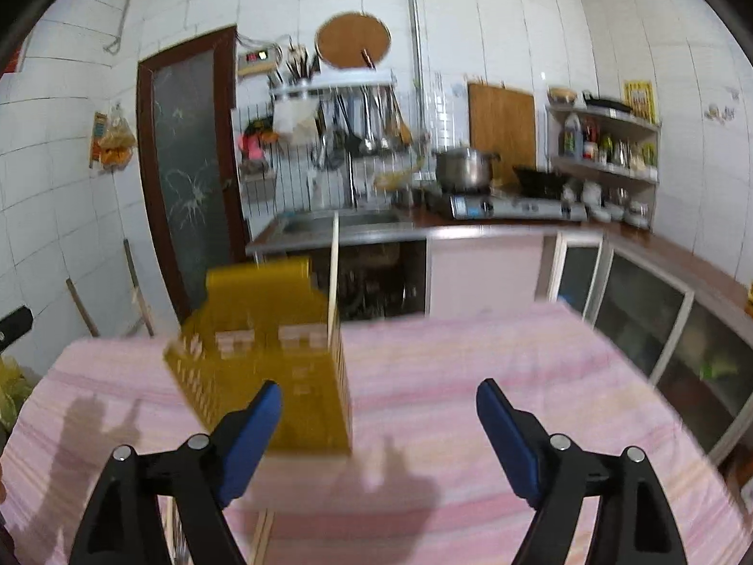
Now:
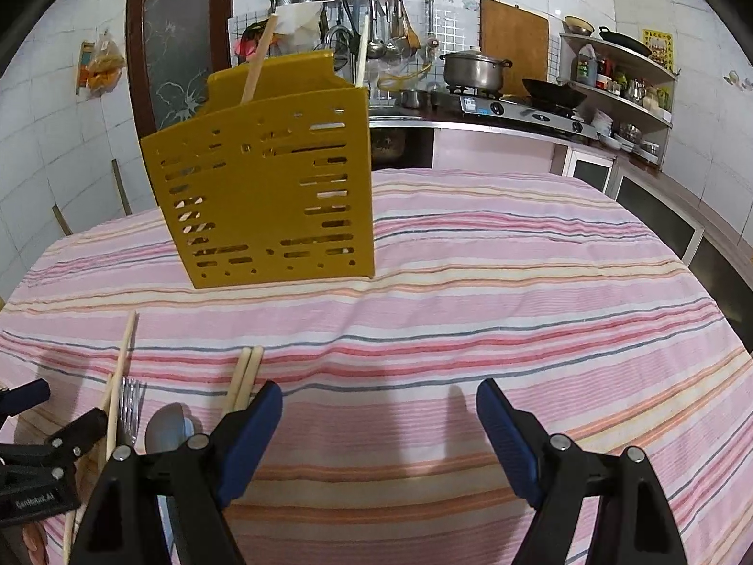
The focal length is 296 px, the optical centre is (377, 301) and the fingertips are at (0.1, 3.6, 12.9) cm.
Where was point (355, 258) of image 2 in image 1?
[336, 445]
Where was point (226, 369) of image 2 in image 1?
[248, 525]
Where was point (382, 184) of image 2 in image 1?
[367, 349]
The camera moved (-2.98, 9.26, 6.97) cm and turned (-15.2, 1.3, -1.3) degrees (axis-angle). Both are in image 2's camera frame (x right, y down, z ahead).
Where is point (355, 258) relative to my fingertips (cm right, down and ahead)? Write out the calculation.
Same point in image 1: (336, 445)
Lens distortion: too large to triangulate
Depth by eye ~ 20.2 cm
Right of the camera = (x - centre x) * depth / focal length = (355 - 377) * 20.2 / 296 = -1.5 cm
Down from the camera = (y - centre y) * depth / focal length = (258 - 301) * 20.2 / 296 = -2.9 cm
Offset = (right, down, depth) - fingertips = (-1.5, -2.9, 20.2) - (0.1, 3.6, 12.9) = (-1.6, -6.5, 7.3) cm
Would the fingertips close on that exact spot? no
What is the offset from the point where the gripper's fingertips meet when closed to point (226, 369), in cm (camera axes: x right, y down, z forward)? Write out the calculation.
Same point in image 1: (248, 525)
Lens distortion: too large to triangulate
Depth by eye ~ 15.1 cm
Right of the camera ~ -8.7 cm
Down from the camera ~ 3.9 cm
Offset = (right, down, depth) - fingertips = (-8.7, 3.9, 15.1) - (0.1, 3.6, 12.9) = (-8.8, 0.3, 2.2) cm
Would the fingertips close on that exact spot? no
